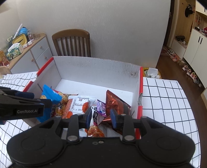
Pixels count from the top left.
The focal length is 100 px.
### Given 0.5 m, is the purple packet at (x=101, y=108) nearer the camera than that? Answer yes or no.
Yes

### please estimate depth for the grey cabinet at (x=36, y=54)
Use metres.
Approximately 0.735 m

### Report the point-to-point distance between the orange foil packet at (x=116, y=102) and the spot at pixel (x=77, y=69). Use metres.
Approximately 0.164 m

### Of the orange foil packet at (x=116, y=102) and the box at (x=97, y=69), which lies nearer to the camera?
The orange foil packet

### Need depth of the spot at pixel (x=175, y=52) from the camera. Use metres.
Approximately 1.868 m

### How much extra depth does the spot at pixel (x=87, y=54) have over the spot at pixel (x=55, y=120)? Use metres.
Approximately 0.858 m

